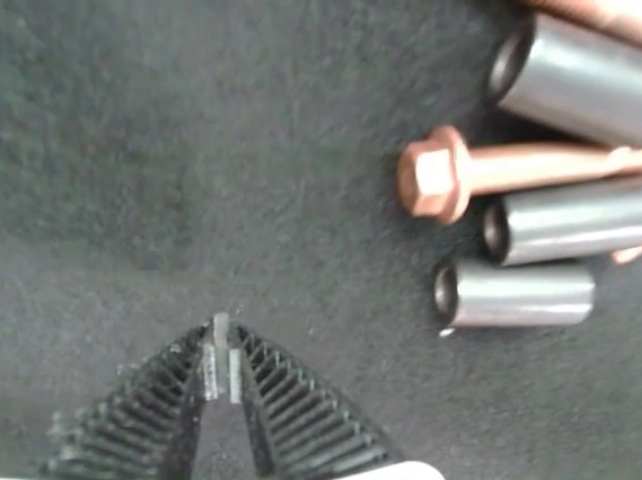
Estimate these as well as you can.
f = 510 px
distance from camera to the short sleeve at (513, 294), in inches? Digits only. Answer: 4.7
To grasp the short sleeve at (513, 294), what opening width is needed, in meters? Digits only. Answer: 0.014
